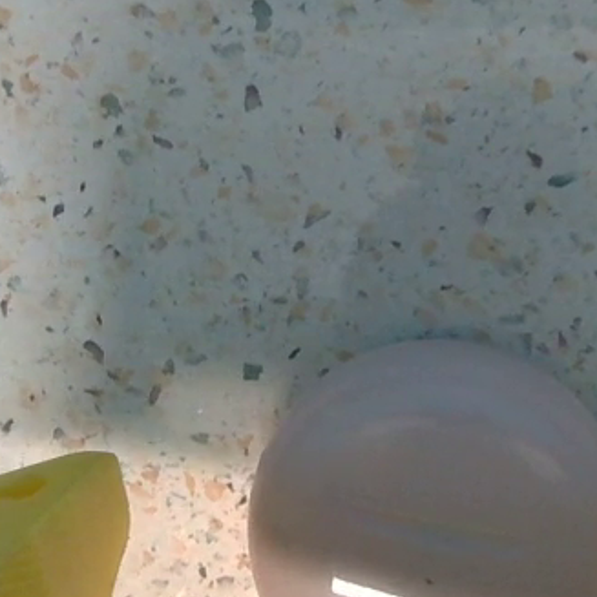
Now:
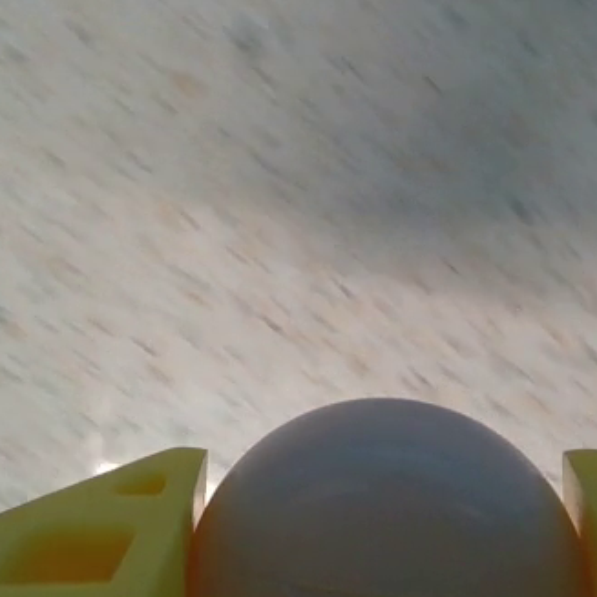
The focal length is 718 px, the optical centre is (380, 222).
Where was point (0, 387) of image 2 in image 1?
out of view
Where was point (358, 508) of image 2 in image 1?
moved
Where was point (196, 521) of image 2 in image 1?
on the gripper
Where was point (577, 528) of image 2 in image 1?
on the gripper
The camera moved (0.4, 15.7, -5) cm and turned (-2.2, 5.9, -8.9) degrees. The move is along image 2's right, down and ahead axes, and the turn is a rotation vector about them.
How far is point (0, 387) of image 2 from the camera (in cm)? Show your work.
In image 1: out of view, so can't triangulate
Depth by eye ≈ 17.5 cm
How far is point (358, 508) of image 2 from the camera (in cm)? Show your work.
In image 1: it moved, so can't triangulate
Depth by eye ≈ 8.1 cm
